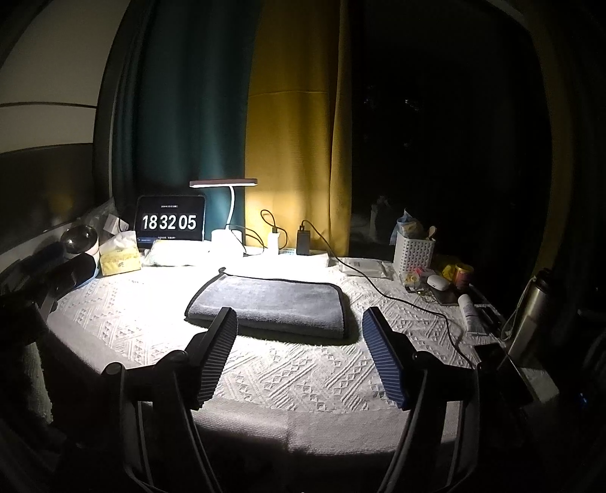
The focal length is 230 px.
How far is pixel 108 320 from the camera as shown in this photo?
32.5cm

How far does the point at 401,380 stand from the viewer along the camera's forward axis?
0.066 metres

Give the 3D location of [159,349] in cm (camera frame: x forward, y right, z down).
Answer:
(30.2, -22.8, 15.9)

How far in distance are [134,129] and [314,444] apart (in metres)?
0.914

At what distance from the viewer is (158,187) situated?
641 mm

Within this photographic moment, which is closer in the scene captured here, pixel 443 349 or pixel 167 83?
pixel 443 349

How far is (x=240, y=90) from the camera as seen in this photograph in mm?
560

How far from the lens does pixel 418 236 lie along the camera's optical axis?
606 mm

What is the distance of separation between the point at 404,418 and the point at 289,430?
0.152 metres

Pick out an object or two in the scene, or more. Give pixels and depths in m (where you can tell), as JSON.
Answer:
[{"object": "black cable", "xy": [398, 299]}, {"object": "white basket", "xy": [412, 254], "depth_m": 0.598}, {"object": "flask", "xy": [533, 303]}]

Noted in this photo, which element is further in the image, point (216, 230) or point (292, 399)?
point (216, 230)

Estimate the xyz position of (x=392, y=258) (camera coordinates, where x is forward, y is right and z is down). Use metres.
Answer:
(0.736, 0.302, 0.030)

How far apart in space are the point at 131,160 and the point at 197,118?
0.266 metres

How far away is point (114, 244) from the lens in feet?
1.513

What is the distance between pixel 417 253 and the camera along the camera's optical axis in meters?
0.596

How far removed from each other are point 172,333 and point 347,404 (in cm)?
30.1

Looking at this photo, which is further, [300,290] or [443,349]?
[300,290]

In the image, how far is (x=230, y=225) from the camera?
682 mm
